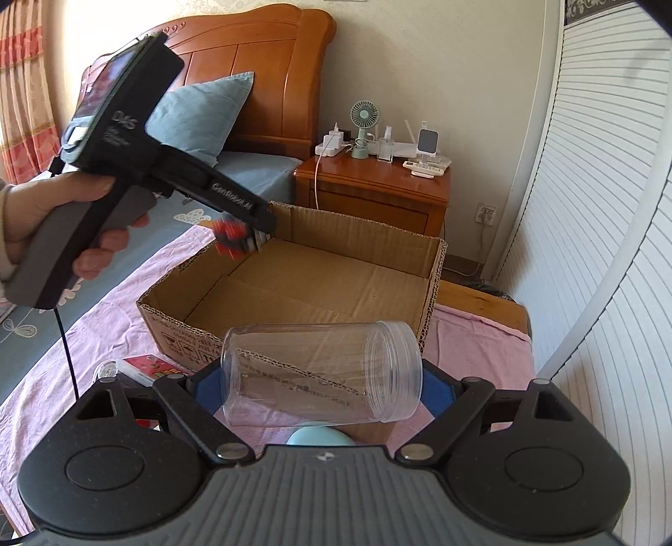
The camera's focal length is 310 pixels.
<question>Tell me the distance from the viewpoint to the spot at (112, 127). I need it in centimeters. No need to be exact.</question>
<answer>12 centimeters</answer>
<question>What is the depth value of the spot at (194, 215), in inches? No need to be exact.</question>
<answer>29 inches</answer>
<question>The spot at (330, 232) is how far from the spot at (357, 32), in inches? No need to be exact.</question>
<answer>40 inches</answer>
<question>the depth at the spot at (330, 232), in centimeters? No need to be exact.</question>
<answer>42 centimeters</answer>
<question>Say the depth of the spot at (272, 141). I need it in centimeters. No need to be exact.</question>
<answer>106 centimeters</answer>
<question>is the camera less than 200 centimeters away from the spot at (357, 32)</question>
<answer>yes</answer>
